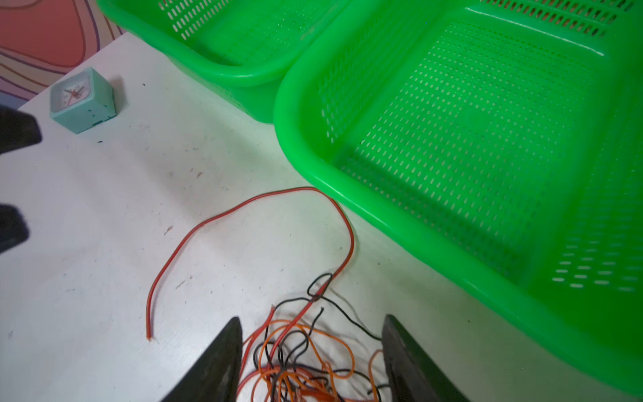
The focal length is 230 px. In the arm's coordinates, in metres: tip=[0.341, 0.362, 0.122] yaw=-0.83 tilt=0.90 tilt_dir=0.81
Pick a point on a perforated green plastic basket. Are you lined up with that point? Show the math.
Perforated green plastic basket: at (458, 115)
Spot straight below the gripper: (319, 318)
Offset right in the picture: about 0.160 m
Offset up in the picture: about 0.185 m
Picture right, in the arm's axes = (cos(yaw), sin(yaw)) = (cos(-0.83), sin(-0.83)) = (0.675, -0.738)
Picture up, in the arm's axes = (-sin(yaw), cos(yaw)) = (0.738, 0.675)
Move = offset right * picture right + offset up * picture up = 0.160 * (0.675, -0.738) + 0.185 * (0.738, 0.675) = (0.245, 0.007) m
Goal = tip + move = (0.341, 0.362) + (0.245, 0.007) = (0.586, 0.369) m
Distance to move = sqrt(0.245^2 + 0.007^2) = 0.245 m
Lined up (within 0.02 m)? 0.245 >= 0.02, so no
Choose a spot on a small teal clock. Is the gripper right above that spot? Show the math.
Small teal clock: at (81, 106)
Spot straight below the gripper: (319, 318)
Offset right in the picture: about -0.283 m
Offset up in the picture: about 0.222 m
Picture right, in the arm's axes = (cos(yaw), sin(yaw)) = (cos(-0.83), sin(-0.83)) = (0.675, -0.738)
Picture up, in the arm's axes = (-sin(yaw), cos(yaw)) = (0.738, 0.675)
Move = offset right * picture right + offset up * picture up = -0.283 * (0.675, -0.738) + 0.222 * (0.738, 0.675) = (-0.027, 0.359) m
Goal = tip + move = (0.341, 0.362) + (-0.027, 0.359) = (0.314, 0.721) m
Distance to move = sqrt((-0.027)^2 + 0.359^2) = 0.360 m
Lined up (within 0.02 m)? 0.360 >= 0.02, so no
